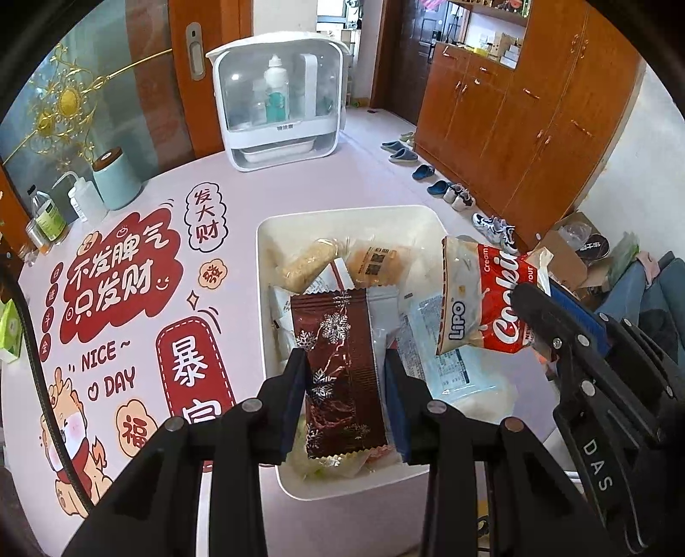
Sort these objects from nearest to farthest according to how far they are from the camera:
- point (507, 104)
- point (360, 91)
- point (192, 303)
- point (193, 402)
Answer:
point (193, 402) → point (192, 303) → point (507, 104) → point (360, 91)

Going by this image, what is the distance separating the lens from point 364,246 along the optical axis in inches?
14.33

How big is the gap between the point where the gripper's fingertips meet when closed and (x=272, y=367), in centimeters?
13.2

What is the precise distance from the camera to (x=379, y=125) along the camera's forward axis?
2287 mm

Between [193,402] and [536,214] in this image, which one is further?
[536,214]

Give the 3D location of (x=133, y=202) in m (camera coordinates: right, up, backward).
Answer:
(-0.497, 0.209, -0.460)

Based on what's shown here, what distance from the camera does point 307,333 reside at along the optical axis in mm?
117

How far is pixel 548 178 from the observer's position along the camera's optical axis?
1.056 metres

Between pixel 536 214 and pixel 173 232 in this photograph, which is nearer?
pixel 173 232

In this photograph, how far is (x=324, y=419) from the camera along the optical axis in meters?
0.102

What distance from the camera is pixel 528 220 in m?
1.310

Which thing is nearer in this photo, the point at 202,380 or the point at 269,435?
the point at 269,435

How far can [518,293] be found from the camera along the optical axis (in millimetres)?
107

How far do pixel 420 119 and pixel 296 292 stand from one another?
2125mm

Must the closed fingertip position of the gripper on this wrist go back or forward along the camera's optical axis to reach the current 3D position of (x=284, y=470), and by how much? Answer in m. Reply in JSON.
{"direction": "forward", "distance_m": 0.053}

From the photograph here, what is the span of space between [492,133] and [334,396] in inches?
72.60

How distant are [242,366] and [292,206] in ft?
0.963

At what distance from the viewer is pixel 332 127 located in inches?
19.01

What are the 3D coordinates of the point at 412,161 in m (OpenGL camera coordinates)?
(0.582, 1.049, -1.909)

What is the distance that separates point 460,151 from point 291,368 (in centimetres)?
200.7

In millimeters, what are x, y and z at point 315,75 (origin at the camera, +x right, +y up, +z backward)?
(-48, 405, -374)

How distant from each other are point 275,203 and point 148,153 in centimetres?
45.6

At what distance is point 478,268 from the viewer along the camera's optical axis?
12.4 centimetres

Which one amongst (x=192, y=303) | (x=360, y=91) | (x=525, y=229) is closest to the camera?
(x=192, y=303)

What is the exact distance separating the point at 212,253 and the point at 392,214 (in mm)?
286

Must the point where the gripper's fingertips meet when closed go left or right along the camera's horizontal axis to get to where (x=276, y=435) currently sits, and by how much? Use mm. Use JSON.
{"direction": "left", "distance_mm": 19}

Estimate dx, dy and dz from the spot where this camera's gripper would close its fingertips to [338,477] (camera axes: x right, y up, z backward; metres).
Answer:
(-0.002, -0.147, -0.078)
